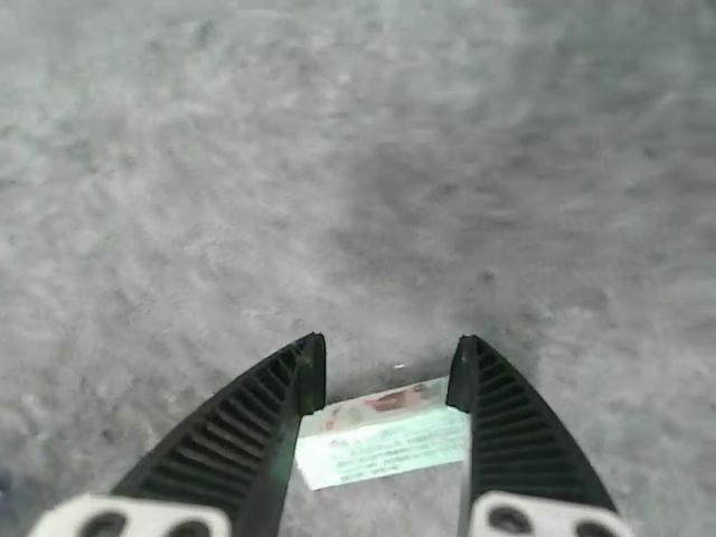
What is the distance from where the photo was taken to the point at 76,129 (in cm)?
14.7

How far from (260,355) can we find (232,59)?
82 millimetres

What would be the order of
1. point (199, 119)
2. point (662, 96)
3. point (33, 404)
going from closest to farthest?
point (662, 96) < point (199, 119) < point (33, 404)

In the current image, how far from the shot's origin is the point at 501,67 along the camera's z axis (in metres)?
0.124

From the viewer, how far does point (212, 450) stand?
0.290ft

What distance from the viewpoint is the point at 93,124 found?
0.478ft

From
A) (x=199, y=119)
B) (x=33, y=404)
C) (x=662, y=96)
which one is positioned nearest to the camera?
(x=662, y=96)

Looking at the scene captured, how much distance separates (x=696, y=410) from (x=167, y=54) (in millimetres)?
167

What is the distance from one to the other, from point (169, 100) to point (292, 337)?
2.93 inches

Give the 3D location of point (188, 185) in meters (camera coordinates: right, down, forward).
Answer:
(-0.051, -0.024, 0.143)

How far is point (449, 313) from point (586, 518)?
66mm

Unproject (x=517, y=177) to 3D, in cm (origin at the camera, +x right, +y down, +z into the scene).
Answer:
(3.7, -2.3, 12.7)

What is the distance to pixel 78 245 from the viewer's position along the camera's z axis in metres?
0.152

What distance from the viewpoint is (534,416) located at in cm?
9.8

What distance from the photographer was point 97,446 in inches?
6.29

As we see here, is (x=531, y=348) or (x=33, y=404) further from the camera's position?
(x=33, y=404)

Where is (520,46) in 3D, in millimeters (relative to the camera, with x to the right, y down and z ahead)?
(37, -54, 123)

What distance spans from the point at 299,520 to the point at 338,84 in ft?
0.412

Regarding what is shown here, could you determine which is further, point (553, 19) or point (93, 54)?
point (93, 54)

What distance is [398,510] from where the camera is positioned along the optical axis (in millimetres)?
145

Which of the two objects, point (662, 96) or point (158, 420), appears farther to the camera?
point (158, 420)

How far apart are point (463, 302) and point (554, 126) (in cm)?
4.9

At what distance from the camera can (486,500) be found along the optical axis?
77 millimetres
